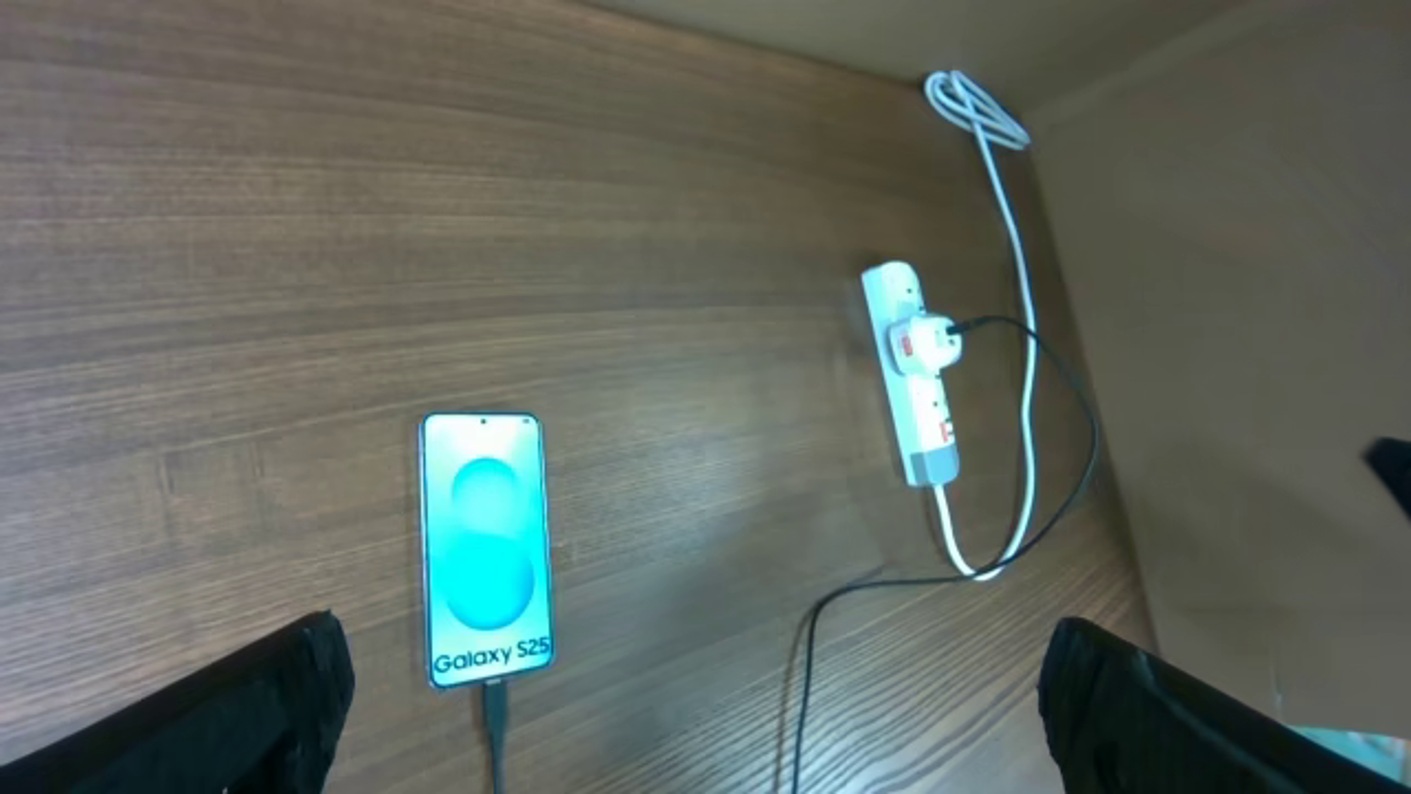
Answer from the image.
**Considering only width, is the phone too wide to pass between fingers opened to 11 centimetres? Yes or no?**
No.

**As seen in the frame, should the phone be carried up or down to reach the white adapter?**
Up.

**In the frame, is the white adapter to the right or to the left of the phone?**
Right.

**Camera-relative depth: does the phone move closer or farther to get to the white adapter?**
Farther.

